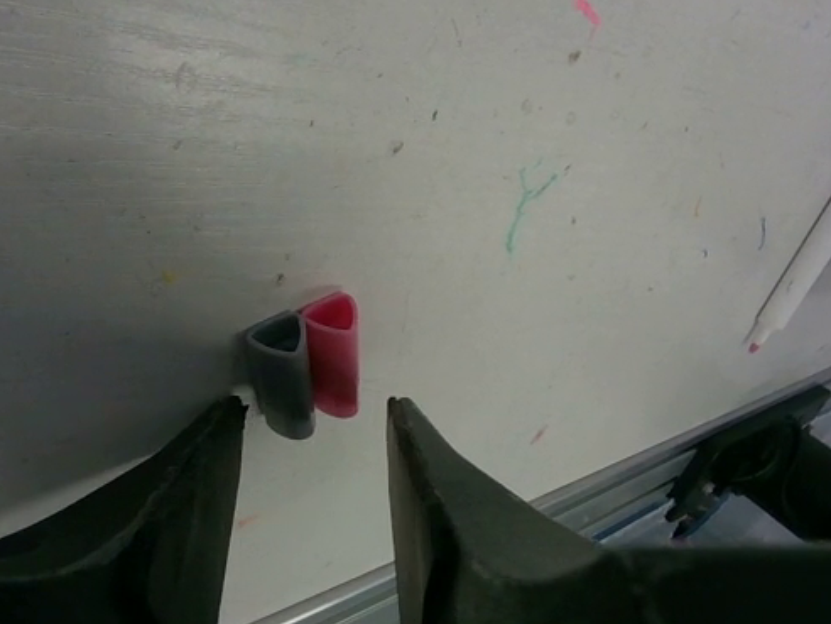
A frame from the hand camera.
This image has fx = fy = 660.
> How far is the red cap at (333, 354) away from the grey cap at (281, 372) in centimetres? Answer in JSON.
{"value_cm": 1.2}
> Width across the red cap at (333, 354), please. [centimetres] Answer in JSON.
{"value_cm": 1.1}
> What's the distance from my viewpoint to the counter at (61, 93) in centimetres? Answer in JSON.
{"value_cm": 9.4}
